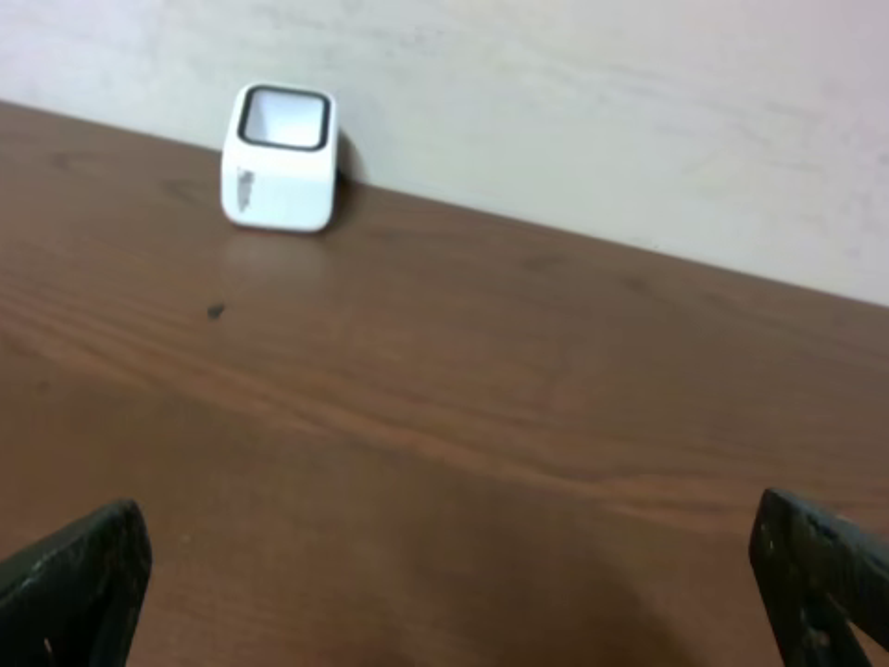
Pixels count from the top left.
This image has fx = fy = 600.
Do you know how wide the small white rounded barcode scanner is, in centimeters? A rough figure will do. 9 centimeters
